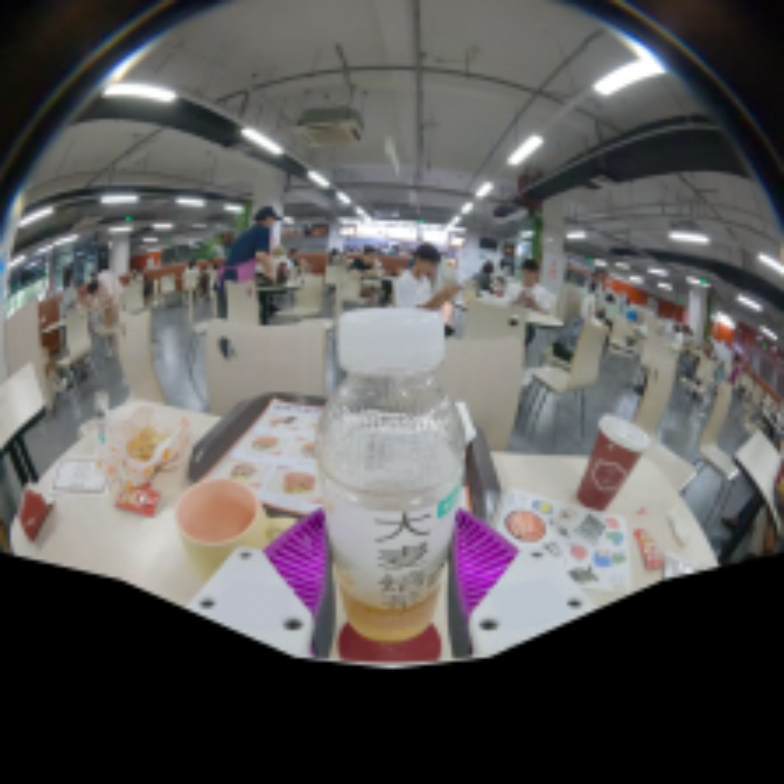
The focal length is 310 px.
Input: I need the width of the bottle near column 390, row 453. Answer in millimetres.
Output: 45 millimeters
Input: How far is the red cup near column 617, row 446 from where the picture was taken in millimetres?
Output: 313 millimeters
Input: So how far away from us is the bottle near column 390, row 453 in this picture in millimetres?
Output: 90 millimeters
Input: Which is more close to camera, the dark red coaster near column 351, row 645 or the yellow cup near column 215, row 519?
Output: the dark red coaster
